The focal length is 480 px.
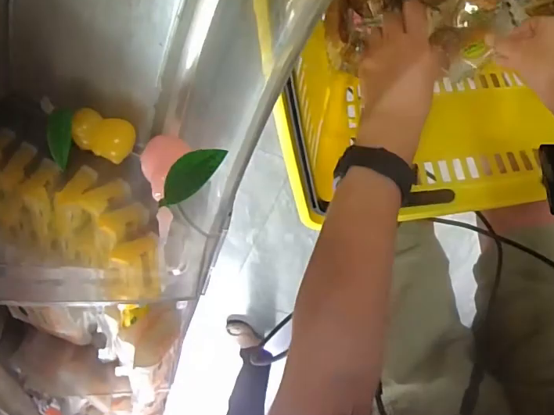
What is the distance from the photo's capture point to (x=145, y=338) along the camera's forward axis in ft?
1.595

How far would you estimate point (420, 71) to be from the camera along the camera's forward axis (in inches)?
15.83

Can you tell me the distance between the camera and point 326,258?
32.6 centimetres

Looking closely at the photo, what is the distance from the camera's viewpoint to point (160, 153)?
0.351m

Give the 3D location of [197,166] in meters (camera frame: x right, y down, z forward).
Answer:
(-0.055, -0.026, 0.325)

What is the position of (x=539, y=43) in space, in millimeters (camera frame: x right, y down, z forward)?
(233, -149, 370)

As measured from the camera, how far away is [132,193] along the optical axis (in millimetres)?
416

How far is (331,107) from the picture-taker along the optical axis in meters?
0.552

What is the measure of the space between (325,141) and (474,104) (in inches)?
7.35

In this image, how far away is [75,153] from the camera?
1.335 ft

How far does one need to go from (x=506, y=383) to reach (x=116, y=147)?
41.6cm

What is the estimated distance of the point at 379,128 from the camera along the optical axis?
1.349 feet

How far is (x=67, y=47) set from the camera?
36.9cm

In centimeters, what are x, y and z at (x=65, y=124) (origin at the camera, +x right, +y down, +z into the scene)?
(-18.8, -5.8, 38.5)
